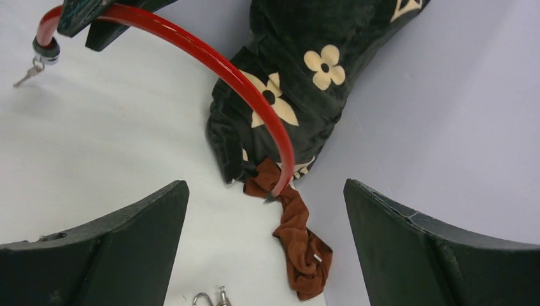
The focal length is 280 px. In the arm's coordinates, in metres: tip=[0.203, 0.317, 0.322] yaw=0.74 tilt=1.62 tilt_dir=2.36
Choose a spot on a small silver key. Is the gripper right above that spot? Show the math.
Small silver key: at (34, 73)
Spot straight below the gripper: (56, 299)
Error right in the image: about -0.159 m
Error up in the image: about 0.260 m
Image right, in the arm's axes = (cos(yaw), sin(yaw)) = (cos(0.74), sin(0.74)) = (0.738, 0.674)
Image up, in the arm's axes = (-sin(yaw), cos(yaw)) = (-0.674, 0.738)
Move = error right * image right + error up * image up = -0.159 * (0.738, 0.674) + 0.260 * (-0.674, 0.738) = (-0.293, 0.085) m
New position = tip + move = (0.203, 0.317) + (-0.293, 0.085) = (-0.090, 0.402) m
Distance to move = sqrt((-0.293)^2 + 0.085^2) = 0.305 m
Lined up (within 0.02 m)? 0.305 >= 0.02, so no
